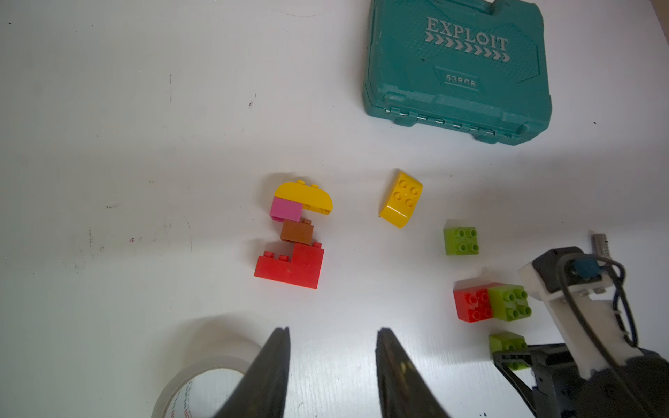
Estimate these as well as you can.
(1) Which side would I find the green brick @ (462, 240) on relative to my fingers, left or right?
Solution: right
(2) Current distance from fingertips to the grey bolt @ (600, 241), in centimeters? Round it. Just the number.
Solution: 44
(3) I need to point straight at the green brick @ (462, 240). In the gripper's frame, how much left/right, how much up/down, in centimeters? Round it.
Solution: right 16; down 7
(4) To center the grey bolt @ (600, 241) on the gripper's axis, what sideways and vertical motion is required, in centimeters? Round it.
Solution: right 37; down 10
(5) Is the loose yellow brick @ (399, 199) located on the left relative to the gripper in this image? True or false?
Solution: False.
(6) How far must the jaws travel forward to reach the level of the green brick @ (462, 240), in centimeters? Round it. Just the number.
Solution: 17
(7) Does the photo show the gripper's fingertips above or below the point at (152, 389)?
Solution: Above.
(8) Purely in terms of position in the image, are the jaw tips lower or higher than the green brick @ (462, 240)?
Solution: Lower.
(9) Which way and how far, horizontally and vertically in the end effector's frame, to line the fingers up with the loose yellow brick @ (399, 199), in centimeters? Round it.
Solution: right 8; down 3
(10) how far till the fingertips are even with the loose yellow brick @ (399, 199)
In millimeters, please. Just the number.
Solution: 190
